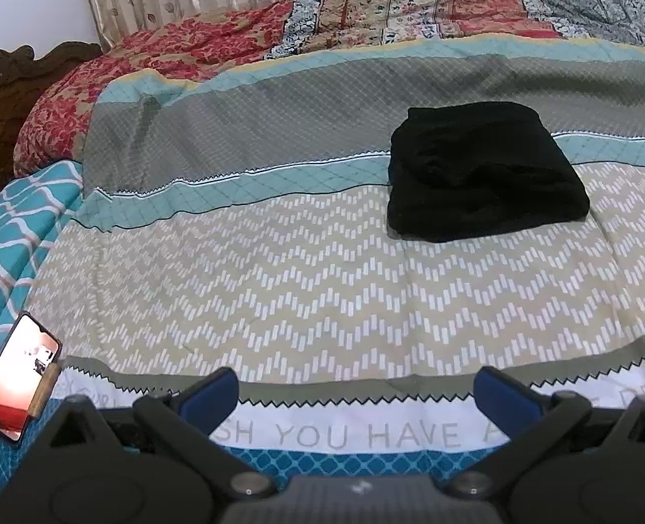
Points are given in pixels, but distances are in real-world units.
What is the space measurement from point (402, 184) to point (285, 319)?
0.617 feet

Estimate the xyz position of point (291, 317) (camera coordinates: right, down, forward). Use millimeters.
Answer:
(-29, 52, 347)

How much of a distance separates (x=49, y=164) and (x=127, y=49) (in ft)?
1.603

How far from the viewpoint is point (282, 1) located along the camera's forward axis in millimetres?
940

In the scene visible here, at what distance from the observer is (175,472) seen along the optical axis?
5.8cm

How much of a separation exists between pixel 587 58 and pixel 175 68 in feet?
3.117

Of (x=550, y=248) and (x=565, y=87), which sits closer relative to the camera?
(x=550, y=248)

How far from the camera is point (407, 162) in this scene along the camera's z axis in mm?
399

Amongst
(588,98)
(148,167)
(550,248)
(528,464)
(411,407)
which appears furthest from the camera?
(148,167)

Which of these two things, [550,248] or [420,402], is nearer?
[420,402]

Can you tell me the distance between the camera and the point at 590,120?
47.3 centimetres

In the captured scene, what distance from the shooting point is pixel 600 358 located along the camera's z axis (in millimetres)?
228

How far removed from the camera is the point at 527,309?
0.936 ft

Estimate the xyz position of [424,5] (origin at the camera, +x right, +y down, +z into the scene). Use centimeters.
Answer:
(26.3, -72.7, 84.1)

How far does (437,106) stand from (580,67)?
30.4cm

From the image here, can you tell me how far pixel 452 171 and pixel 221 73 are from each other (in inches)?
25.17

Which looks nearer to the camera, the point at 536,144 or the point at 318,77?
the point at 536,144

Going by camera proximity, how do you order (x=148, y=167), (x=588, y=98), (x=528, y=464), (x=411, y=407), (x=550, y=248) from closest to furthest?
(x=528, y=464)
(x=411, y=407)
(x=550, y=248)
(x=588, y=98)
(x=148, y=167)

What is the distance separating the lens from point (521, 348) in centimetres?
26.0

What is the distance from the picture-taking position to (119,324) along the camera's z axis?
0.401 metres

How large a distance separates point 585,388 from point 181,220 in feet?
1.770

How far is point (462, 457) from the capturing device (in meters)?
0.215

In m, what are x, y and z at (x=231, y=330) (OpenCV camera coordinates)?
(-0.089, 0.065, 0.351)
